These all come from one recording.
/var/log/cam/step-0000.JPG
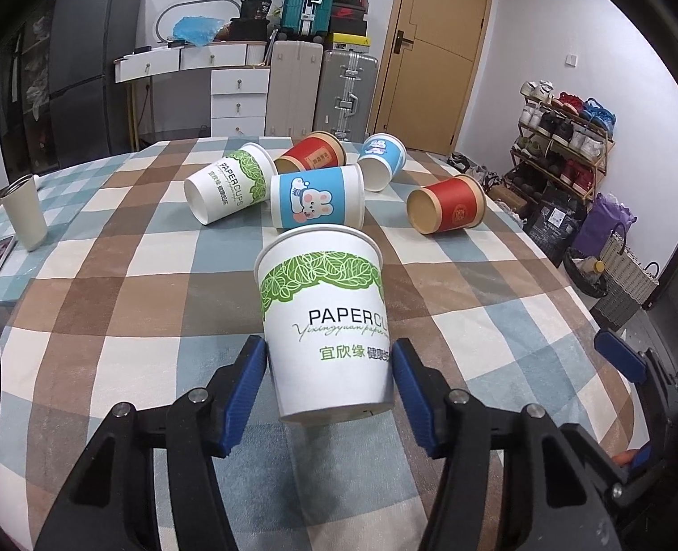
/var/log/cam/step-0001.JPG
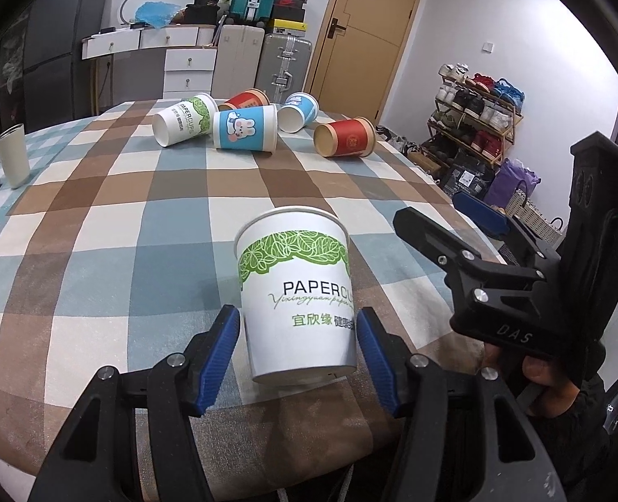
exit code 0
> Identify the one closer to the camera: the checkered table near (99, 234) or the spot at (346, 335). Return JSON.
{"estimate": "spot at (346, 335)"}
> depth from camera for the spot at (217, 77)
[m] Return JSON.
{"estimate_m": 1.356}
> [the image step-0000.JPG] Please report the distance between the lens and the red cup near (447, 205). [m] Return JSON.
{"estimate_m": 0.288}
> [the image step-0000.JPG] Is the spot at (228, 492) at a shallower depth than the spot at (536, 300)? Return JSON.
{"estimate": true}
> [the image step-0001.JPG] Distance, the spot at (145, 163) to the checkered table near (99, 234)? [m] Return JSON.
{"estimate_m": 0.133}
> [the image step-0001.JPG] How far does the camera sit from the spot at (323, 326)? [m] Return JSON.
{"estimate_m": 0.098}
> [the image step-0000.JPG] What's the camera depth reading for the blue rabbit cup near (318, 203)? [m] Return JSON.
{"estimate_m": 0.238}
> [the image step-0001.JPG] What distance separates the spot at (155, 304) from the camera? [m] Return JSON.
{"estimate_m": 0.140}
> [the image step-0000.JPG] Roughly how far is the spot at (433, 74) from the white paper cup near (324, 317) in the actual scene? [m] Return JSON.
{"estimate_m": 2.827}
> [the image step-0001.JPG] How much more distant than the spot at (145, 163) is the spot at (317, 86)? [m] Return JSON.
{"estimate_m": 1.930}
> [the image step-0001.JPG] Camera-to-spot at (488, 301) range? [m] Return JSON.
{"estimate_m": 0.079}
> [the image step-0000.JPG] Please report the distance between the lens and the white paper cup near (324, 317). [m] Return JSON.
{"estimate_m": 0.104}
